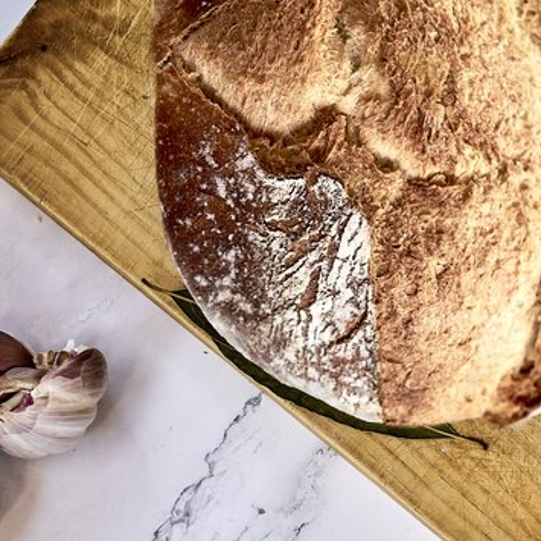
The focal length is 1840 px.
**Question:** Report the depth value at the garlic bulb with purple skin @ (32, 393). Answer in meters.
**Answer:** I'd estimate 0.676 meters.

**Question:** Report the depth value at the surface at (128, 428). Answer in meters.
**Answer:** I'd estimate 0.706 meters.

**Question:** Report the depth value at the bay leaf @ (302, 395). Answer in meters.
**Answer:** I'd estimate 0.671 meters.

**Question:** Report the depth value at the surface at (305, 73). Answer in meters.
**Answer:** I'd estimate 0.598 meters.

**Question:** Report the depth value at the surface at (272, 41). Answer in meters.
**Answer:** I'd estimate 0.601 meters.

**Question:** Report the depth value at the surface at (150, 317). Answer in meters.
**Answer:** I'd estimate 0.706 meters.

